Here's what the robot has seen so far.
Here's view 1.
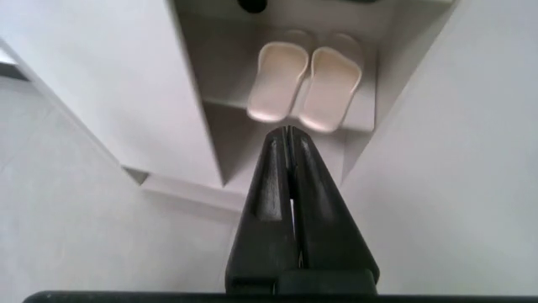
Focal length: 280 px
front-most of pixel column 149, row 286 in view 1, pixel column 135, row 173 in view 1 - Pixel column 149, row 286 in view 1.
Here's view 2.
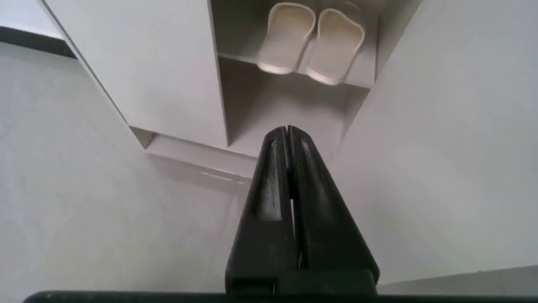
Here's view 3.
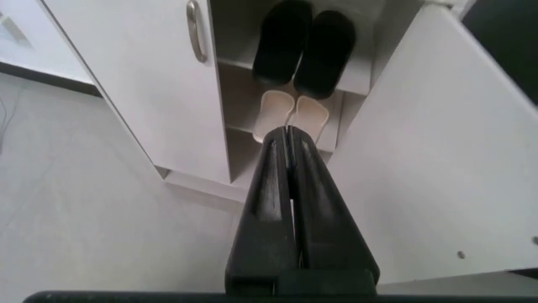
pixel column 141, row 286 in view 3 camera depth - 0.812 m.
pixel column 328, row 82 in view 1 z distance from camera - 0.470 m.
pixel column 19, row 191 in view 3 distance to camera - 0.942 m.
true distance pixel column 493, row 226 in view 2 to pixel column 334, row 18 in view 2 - 0.460 m.
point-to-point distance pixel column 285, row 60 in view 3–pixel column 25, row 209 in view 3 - 0.996 m.
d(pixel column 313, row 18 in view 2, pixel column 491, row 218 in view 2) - 0.458 m.
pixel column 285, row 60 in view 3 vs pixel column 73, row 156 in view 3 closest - Pixel column 285, row 60 in view 3.
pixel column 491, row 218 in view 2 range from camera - 0.444 m.
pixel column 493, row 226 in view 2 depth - 0.465 m.
